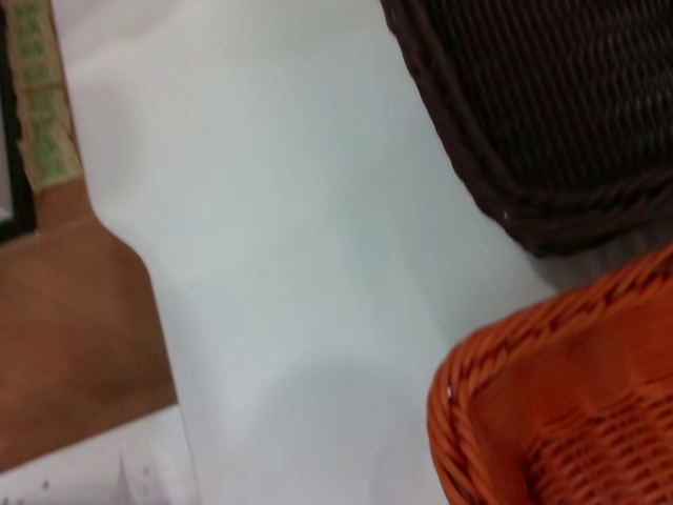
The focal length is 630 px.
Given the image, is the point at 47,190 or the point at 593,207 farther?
the point at 47,190

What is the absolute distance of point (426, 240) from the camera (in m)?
0.332

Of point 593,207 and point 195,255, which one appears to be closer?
point 593,207

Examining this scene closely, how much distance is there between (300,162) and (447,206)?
0.088 meters

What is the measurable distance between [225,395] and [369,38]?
0.743ft

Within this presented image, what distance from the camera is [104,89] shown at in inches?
15.97

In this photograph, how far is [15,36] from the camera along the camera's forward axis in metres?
0.434

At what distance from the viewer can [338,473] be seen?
296mm

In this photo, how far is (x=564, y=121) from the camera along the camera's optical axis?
1.113 ft

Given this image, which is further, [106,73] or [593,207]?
[106,73]

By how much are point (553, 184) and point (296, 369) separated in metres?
0.161

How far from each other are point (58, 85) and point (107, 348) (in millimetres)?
184

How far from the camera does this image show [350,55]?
0.387 meters

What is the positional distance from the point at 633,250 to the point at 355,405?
15.4cm

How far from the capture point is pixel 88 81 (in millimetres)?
410

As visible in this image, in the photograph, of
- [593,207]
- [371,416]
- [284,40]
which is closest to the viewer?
[593,207]

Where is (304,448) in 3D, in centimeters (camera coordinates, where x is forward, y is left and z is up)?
(30.3, 1.9, -9.2)

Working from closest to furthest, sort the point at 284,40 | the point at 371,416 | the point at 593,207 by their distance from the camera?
the point at 593,207 → the point at 371,416 → the point at 284,40

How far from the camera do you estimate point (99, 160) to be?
385 millimetres

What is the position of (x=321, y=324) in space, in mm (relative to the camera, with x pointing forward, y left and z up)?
(324, 11, -36)

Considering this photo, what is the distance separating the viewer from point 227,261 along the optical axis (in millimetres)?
347

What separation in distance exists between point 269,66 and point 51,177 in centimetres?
14.8

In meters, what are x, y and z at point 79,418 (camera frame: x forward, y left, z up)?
(0.327, 0.134, -0.084)
